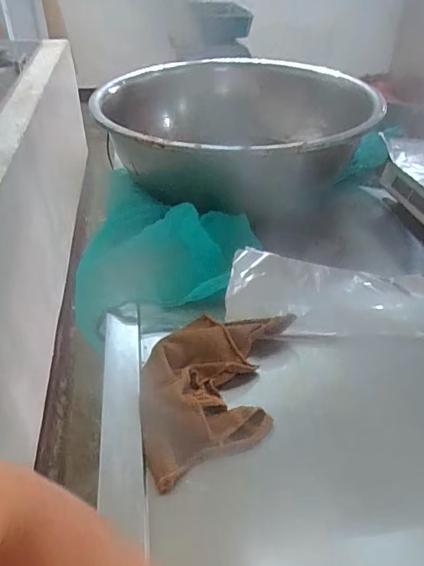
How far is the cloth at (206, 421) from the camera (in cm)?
63.8
